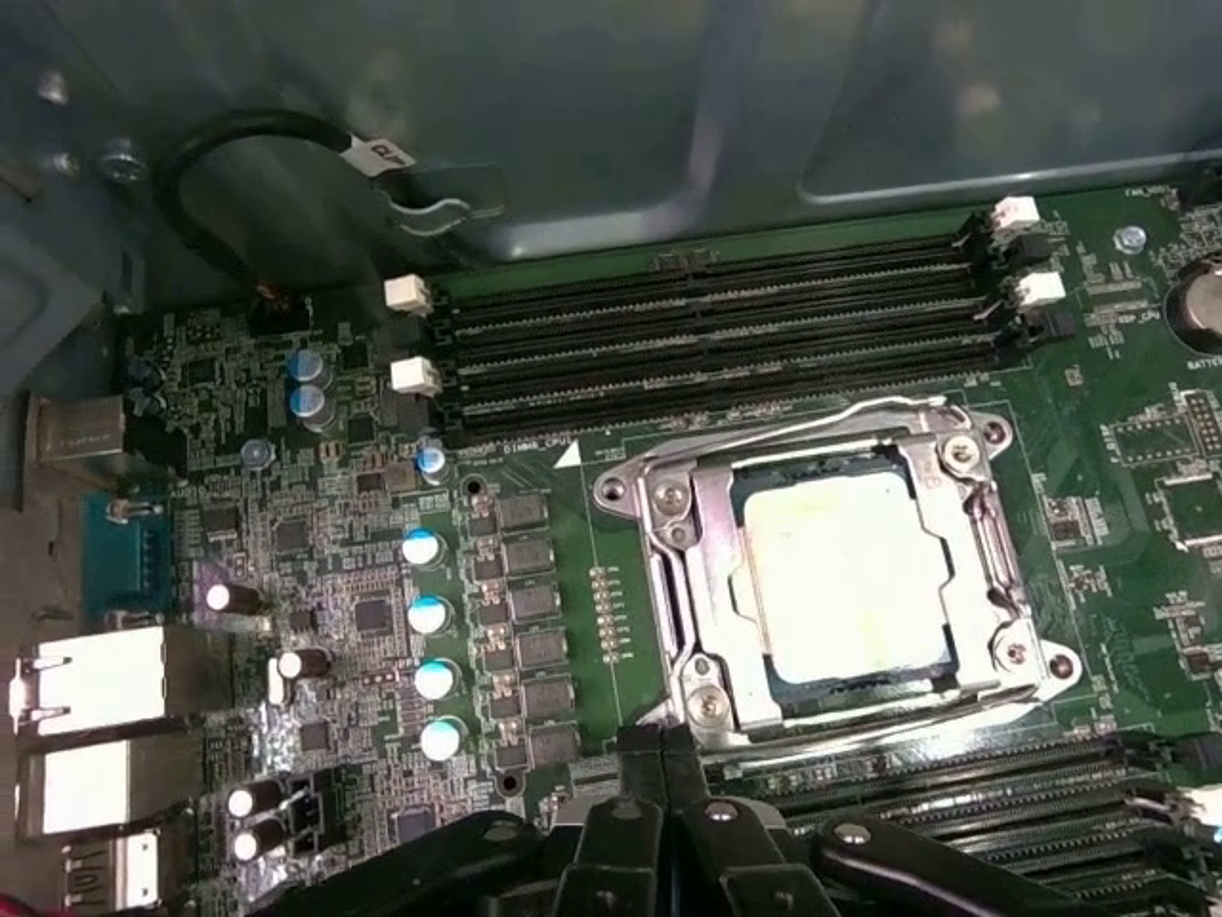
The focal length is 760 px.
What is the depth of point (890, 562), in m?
0.168
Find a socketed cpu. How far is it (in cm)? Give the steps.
Position in the image: (844, 575)
Endpoints: (833, 476), (866, 675)
Size in the image = √((866 - 833)² + (675 - 476)²) = 202 px
Actual size ≈ 4.4 cm
Depth = focal length × actual size / size in the image = 760 × 4.4 / 202 = 16.6 cm
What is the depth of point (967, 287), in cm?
18.9
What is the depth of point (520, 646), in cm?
16.2
